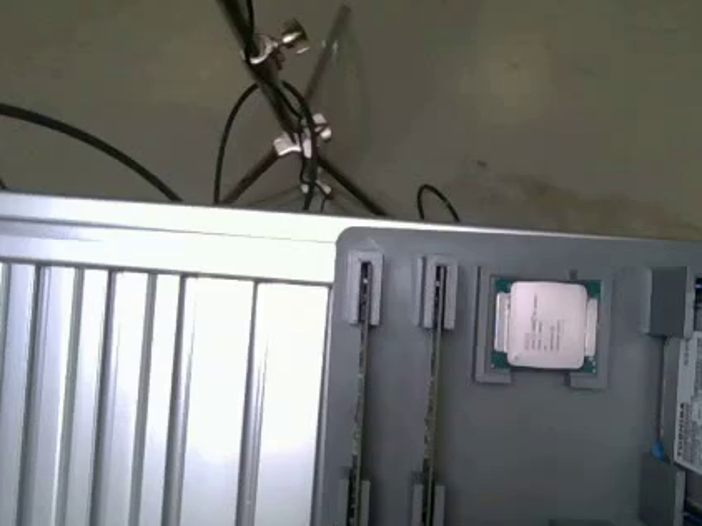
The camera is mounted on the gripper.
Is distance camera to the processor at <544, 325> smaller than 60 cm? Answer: yes
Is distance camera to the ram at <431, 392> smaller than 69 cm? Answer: yes
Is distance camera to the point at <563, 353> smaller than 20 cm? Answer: no
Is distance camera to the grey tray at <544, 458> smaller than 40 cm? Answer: yes
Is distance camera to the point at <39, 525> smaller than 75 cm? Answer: yes
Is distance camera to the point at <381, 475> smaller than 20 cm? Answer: no
